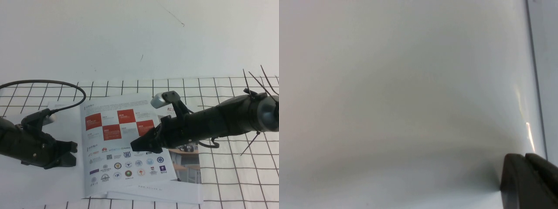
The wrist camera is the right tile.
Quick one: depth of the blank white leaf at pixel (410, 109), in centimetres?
10.8 cm
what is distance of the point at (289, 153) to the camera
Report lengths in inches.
3.7 in
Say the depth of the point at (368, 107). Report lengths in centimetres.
10.3 cm
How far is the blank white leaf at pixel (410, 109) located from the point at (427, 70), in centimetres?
1.8 cm
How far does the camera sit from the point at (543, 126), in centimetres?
13.4 cm
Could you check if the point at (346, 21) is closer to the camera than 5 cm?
No
